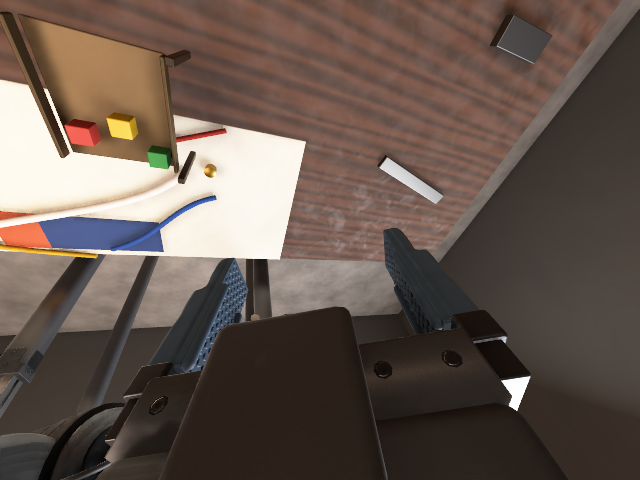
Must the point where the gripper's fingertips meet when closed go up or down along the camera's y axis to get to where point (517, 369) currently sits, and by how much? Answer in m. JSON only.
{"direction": "down", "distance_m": 0.022}

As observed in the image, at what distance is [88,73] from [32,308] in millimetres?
2189

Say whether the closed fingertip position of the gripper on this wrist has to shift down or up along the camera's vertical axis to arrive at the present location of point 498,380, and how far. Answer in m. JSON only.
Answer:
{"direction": "down", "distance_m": 0.018}

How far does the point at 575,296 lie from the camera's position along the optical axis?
1.381m

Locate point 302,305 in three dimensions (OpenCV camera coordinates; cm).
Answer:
(-16.7, 62.5, 228.0)

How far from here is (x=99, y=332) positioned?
1.871 metres

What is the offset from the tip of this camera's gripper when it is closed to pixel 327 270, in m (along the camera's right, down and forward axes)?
(0.069, 0.244, 1.866)

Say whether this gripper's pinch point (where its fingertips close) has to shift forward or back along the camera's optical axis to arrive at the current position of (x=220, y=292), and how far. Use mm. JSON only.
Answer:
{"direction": "back", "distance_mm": 35}

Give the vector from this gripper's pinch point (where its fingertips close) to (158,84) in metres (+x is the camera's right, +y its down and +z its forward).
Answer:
(-0.217, -0.228, 0.171)

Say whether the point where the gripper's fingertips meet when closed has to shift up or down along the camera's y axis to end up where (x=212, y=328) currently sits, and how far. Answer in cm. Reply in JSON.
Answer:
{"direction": "down", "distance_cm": 2.7}

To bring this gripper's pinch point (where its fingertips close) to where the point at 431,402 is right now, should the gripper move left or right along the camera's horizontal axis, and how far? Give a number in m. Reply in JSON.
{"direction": "right", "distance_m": 0.030}

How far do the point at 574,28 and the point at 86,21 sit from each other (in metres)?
0.928

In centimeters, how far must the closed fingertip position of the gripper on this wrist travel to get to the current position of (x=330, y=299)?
223.6

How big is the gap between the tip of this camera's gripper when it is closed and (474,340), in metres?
0.101

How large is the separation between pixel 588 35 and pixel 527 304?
1599 millimetres

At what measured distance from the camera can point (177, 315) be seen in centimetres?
197.4

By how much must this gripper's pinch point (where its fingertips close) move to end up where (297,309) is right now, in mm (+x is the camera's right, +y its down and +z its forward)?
(-212, 657, 2148)

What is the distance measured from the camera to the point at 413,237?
0.853 metres

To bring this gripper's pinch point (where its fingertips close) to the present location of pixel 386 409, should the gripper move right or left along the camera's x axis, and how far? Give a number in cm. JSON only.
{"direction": "right", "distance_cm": 2.0}

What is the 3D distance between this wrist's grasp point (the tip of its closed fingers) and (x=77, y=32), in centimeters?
40.0
